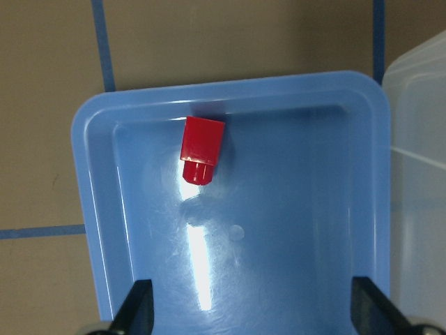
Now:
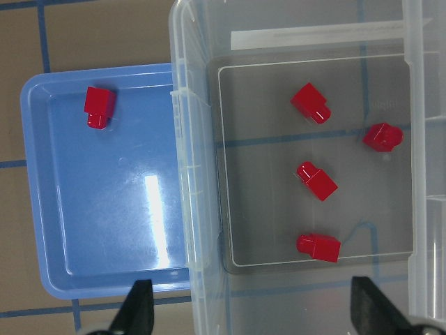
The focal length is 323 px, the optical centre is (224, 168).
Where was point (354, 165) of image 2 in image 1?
out of view
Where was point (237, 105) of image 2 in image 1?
[435, 141]
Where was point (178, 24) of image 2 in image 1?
out of view
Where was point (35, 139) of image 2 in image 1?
[98, 202]
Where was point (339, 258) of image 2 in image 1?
out of view
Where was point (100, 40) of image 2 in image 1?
[198, 27]
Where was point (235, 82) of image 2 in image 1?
[436, 100]
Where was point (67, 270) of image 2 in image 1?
out of view
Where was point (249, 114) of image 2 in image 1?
out of view
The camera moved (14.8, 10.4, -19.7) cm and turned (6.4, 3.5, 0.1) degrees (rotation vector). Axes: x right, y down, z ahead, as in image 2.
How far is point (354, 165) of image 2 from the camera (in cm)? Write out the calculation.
Same point in image 1: out of view, so can't triangulate
Estimated depth ~ 49.7 cm
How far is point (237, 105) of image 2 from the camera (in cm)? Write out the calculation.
Same point in image 1: (435, 141)
Lens distortion: small
Corrected for the turn = (435, 141) rotated by (-6.4, -3.5, -0.1) degrees = (407, 177)
Disparity in x = 407 - 237 = 170 px
Pixels from centre = 407 - 224 = 183 px
Depth = (focal length * move right - pixels from centre * move ahead) / disparity = (323 * 14.8 - 183 * (-19.7)) / 170 = (4780.4 - (-3605.1)) / 170 = 8385.5 / 170 = 49.3 cm
